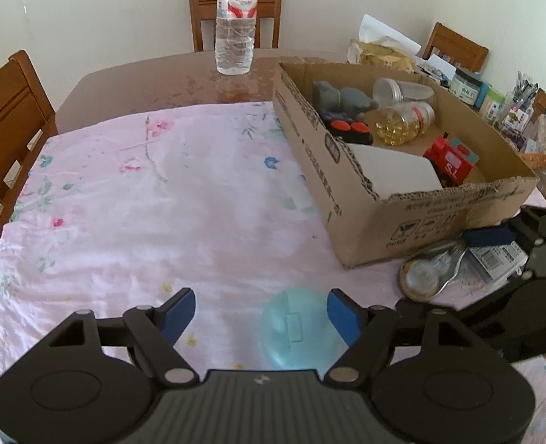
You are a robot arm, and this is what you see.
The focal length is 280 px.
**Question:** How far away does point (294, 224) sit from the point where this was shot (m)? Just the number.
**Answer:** 0.230

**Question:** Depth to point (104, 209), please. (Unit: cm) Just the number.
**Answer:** 21.9

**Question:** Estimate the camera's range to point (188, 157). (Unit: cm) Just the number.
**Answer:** 27.2

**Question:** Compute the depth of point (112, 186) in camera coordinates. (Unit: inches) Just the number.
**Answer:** 9.4

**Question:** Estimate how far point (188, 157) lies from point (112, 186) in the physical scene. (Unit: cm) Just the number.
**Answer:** 8.3

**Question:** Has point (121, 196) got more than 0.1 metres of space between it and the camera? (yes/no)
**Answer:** Yes

